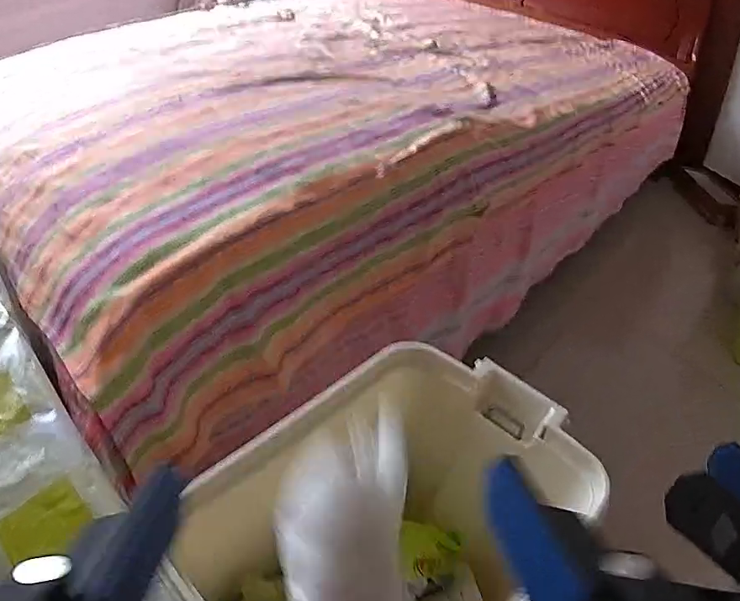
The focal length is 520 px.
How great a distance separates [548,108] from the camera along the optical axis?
2.727ft

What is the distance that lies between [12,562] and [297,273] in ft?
1.111

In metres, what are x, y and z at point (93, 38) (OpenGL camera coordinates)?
(-0.747, 0.745, -1.151)

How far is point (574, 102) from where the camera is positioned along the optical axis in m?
0.898

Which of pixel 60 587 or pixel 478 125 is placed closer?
pixel 60 587

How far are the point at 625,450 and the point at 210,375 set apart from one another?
77.0 cm

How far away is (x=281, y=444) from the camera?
0.276 meters

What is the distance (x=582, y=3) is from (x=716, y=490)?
6.921 ft

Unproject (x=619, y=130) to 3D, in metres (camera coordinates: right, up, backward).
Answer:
(0.559, 0.382, -1.015)

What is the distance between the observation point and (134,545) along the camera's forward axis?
3.01 inches

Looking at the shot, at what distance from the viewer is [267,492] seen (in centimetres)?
27.6

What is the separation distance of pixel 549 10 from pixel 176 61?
5.140 ft

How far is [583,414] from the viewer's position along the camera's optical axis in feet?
2.947

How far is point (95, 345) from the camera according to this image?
0.346m

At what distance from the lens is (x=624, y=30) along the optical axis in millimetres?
1590

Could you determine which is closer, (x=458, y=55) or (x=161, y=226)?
(x=161, y=226)

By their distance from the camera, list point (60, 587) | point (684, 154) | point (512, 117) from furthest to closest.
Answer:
point (684, 154) > point (512, 117) > point (60, 587)

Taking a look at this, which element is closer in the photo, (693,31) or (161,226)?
(161,226)

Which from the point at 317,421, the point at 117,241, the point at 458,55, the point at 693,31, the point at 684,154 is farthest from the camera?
the point at 684,154

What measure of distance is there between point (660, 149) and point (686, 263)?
37.3 cm

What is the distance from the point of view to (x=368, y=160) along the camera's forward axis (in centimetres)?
55.3

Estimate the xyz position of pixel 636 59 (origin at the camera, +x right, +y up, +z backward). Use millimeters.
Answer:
(918, 828, -1455)

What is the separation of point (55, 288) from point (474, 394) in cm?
35.4
